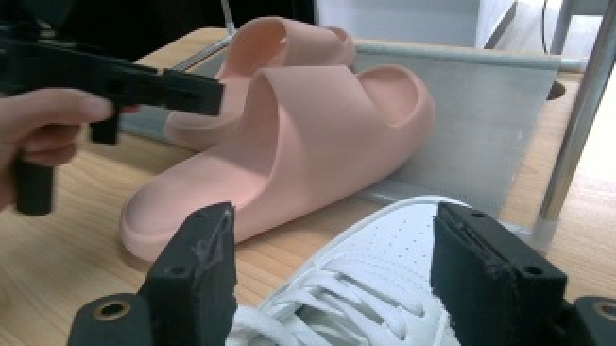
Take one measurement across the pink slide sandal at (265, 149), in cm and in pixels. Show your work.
Physical span ≈ 24.5 cm
Opposite edges: (124, 210), (421, 83)
Apparent span = √((421 - 124)² + (210 - 83)²) = 323 px
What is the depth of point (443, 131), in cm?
36.2
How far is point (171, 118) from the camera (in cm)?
38.8
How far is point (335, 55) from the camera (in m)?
0.436
